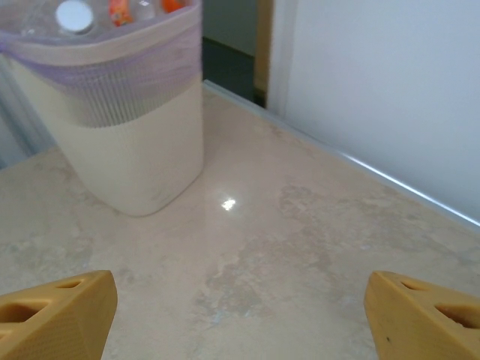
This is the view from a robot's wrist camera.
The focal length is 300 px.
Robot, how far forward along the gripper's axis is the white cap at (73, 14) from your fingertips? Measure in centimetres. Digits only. 31.1
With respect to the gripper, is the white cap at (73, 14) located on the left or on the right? left
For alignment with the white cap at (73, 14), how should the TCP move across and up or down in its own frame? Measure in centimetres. left: 19.2 and up: 8.9
